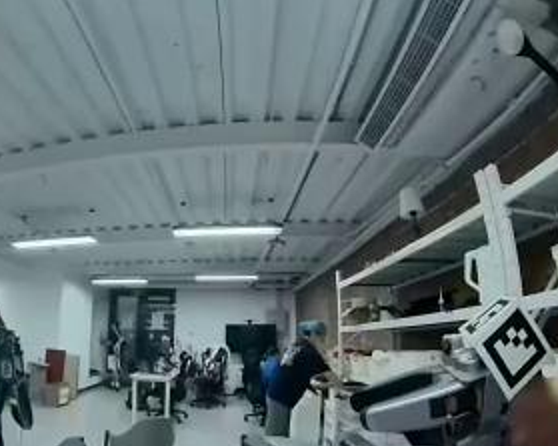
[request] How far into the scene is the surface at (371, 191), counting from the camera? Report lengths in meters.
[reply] 3.80m
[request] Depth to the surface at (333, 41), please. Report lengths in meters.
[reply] 1.83m
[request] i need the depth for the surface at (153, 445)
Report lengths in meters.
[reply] 1.53m
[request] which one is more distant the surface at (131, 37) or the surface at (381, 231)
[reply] the surface at (381, 231)
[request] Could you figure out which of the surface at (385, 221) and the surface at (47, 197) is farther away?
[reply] the surface at (385, 221)
